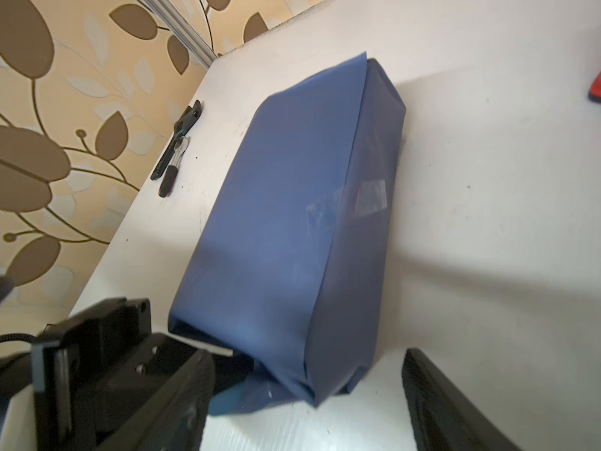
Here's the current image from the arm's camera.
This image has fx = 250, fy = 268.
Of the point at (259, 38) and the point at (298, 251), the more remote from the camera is the point at (259, 38).
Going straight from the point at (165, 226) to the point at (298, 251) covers 15.0in.
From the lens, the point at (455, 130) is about 7.8in away.
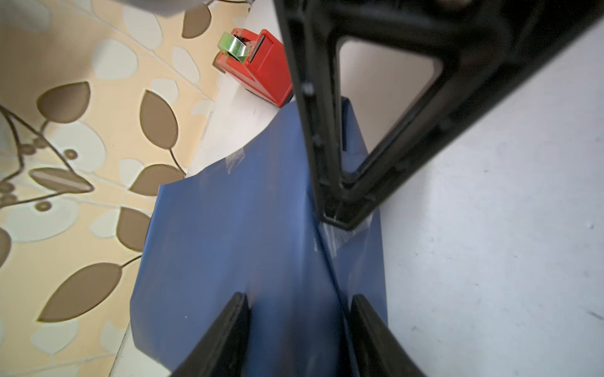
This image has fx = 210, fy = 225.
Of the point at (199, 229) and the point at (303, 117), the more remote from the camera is the point at (199, 229).
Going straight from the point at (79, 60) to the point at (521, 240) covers 24.4in.
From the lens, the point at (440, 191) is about 5.0in away.
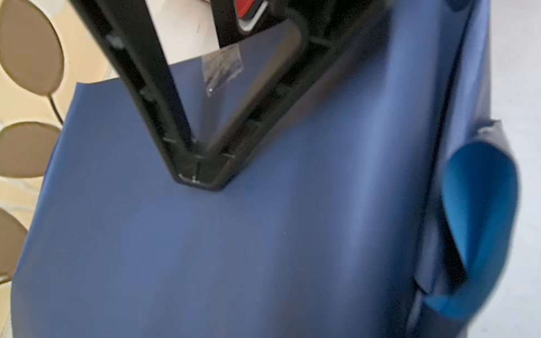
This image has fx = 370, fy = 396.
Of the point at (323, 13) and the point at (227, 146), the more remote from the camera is the point at (227, 146).
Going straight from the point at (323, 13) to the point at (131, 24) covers 1.5in.
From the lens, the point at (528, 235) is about 4.6in away.
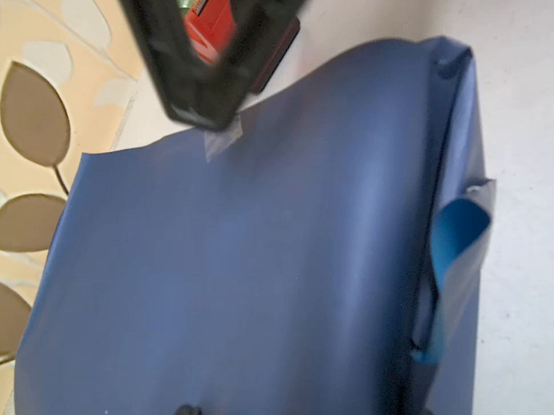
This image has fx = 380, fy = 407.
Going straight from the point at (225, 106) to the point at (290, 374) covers 2.3in.
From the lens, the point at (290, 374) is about 3.1in away.
